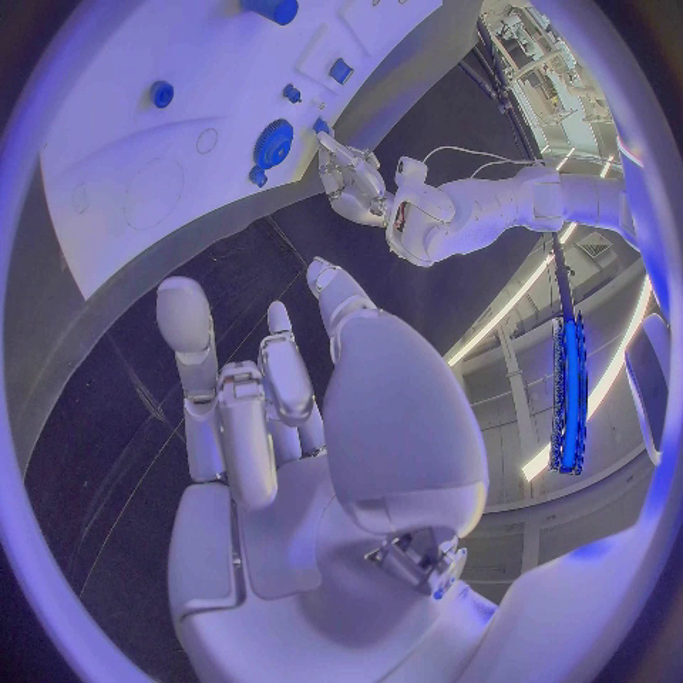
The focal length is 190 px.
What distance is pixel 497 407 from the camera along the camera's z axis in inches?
80.31

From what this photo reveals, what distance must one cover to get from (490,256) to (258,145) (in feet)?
4.366

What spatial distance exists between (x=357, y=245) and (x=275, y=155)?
2.806ft

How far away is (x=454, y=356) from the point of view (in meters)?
1.950

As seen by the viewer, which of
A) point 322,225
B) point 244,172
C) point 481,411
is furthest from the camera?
point 481,411

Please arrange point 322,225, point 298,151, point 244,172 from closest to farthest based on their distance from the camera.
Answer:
point 244,172
point 298,151
point 322,225

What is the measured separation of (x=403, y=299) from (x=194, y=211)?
1.079 metres

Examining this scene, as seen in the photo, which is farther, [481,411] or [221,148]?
[481,411]

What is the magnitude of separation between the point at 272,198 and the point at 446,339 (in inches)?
47.18

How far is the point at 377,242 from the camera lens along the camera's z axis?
3.208 ft

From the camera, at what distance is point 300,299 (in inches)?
38.39

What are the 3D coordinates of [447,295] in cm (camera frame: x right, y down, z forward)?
(68.6, -22.5, 103.9)

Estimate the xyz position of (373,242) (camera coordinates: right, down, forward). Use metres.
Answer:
(0.209, -0.431, 0.979)

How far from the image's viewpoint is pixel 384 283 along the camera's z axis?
1.060 meters

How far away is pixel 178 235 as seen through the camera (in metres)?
0.174

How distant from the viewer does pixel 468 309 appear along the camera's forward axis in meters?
1.052

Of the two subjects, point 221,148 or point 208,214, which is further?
point 208,214

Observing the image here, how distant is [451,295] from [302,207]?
0.965 m

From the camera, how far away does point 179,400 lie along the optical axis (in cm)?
52.2

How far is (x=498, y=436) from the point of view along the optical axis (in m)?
2.023

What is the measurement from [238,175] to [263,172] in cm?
3.6

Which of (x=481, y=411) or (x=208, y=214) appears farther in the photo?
(x=481, y=411)

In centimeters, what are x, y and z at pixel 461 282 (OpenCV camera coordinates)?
(77.5, -28.8, 100.2)
